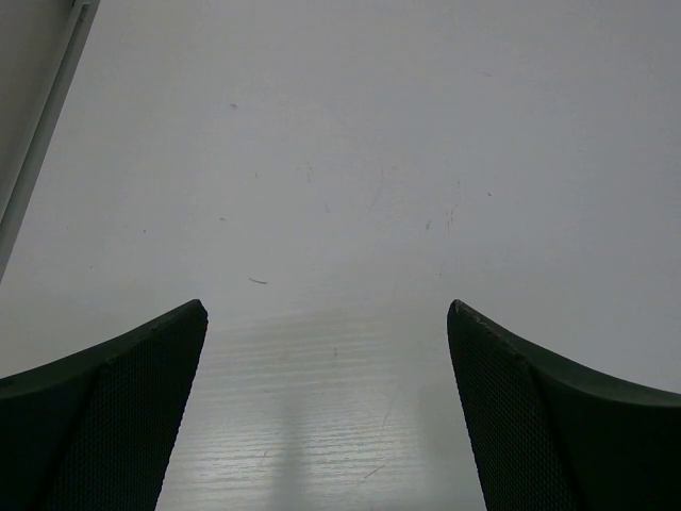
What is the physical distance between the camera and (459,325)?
131mm

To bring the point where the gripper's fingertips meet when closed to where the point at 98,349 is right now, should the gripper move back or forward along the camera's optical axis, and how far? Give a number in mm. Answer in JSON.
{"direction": "back", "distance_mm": 53}

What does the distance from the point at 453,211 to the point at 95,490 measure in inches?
9.51

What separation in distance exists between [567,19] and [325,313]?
0.346 m

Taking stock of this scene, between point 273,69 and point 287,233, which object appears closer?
point 287,233

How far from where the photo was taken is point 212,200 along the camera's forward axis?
29.3 centimetres

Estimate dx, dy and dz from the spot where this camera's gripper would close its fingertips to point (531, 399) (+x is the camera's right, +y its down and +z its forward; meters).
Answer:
(0.044, 0.011, -0.068)

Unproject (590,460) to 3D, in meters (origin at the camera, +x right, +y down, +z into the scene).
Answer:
(0.038, 0.030, 0.062)

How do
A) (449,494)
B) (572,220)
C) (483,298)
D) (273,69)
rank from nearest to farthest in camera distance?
1. (449,494)
2. (483,298)
3. (572,220)
4. (273,69)

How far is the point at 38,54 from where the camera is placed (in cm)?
42.4

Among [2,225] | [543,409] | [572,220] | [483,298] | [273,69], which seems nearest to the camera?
[543,409]

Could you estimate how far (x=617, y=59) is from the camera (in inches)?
13.30

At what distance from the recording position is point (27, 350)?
246 millimetres

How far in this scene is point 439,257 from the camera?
0.848 ft

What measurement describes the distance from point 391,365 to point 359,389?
21 mm

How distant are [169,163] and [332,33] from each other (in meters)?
0.194

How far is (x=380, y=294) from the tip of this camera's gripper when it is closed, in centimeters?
10.4

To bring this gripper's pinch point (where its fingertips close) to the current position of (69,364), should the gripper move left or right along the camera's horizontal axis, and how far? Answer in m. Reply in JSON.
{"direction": "left", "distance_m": 0.051}

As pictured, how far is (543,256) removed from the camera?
254 mm

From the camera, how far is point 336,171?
0.979 feet

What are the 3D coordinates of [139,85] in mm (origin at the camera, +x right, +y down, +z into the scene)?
(-176, -152, 363)

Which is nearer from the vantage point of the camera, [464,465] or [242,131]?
[464,465]

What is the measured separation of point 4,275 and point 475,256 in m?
0.307

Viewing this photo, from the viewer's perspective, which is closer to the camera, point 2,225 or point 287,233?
point 287,233

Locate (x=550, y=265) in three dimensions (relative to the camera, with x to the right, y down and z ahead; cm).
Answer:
(12.7, 0.4, 25.0)

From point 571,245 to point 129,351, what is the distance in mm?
252

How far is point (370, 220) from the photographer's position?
0.904 feet
